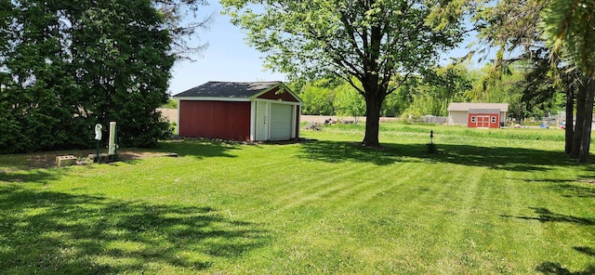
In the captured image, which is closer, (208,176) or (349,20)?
(208,176)

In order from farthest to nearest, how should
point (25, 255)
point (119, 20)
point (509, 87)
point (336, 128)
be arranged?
point (336, 128), point (509, 87), point (119, 20), point (25, 255)

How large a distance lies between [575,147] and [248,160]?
527 inches

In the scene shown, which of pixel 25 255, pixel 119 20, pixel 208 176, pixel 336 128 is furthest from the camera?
pixel 336 128

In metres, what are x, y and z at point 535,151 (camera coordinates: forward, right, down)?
(17.86, 11.83, 0.72)

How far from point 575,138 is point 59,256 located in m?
17.9

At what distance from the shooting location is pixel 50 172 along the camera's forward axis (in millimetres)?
7848

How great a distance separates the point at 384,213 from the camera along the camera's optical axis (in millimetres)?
5602

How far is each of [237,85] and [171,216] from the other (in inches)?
642

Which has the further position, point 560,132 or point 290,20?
point 560,132

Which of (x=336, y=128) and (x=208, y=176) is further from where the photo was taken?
(x=336, y=128)

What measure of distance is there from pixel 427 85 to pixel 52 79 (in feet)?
48.2

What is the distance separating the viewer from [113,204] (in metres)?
5.41

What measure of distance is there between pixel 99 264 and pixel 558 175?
11578mm

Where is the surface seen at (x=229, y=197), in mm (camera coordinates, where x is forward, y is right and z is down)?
(6199, -1181, 1037)

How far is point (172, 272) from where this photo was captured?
326 centimetres

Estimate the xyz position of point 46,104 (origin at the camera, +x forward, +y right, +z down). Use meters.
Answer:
(10.52, -7.35, -0.97)

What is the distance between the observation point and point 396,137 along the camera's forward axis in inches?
1041

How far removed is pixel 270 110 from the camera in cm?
1869

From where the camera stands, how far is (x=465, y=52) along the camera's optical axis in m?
6.20

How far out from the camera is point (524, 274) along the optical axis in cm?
353

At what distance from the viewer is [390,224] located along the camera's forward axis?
502cm

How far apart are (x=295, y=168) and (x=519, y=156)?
1093 centimetres
